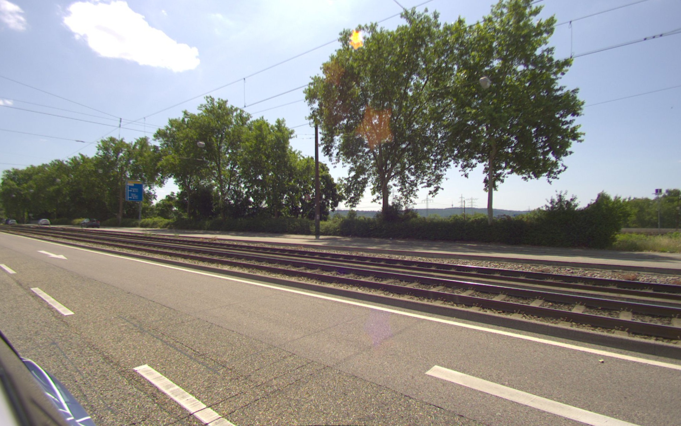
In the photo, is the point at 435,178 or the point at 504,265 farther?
the point at 435,178

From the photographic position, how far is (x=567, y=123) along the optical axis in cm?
2116

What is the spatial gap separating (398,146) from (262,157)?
1926cm

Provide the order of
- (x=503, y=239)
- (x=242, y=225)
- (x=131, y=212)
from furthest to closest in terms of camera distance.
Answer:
(x=131, y=212) > (x=242, y=225) > (x=503, y=239)

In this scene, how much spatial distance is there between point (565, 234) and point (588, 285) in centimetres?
1608

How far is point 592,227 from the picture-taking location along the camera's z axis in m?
20.9

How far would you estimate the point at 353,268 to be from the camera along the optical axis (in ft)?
35.5

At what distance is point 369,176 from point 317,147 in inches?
215

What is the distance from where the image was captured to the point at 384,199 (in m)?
31.2

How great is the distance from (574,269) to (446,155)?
1869cm

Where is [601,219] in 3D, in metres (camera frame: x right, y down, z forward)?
(15.50, 0.42, 20.60)

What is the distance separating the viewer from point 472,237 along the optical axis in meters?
24.8

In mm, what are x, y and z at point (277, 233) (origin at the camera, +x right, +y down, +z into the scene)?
(-6109, 2219, 37677)

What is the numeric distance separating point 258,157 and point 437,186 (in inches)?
846

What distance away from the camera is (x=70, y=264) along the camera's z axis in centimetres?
1160

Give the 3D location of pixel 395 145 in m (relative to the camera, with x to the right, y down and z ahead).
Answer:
(4.64, -4.97, 27.16)

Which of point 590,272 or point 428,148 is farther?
point 428,148

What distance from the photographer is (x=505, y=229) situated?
23.6 metres

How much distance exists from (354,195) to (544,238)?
16.4 metres

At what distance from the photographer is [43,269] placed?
10410 millimetres

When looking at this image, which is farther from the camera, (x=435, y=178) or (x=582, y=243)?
(x=435, y=178)

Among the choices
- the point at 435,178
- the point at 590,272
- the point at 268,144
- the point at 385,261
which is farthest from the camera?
the point at 268,144

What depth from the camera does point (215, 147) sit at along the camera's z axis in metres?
50.1
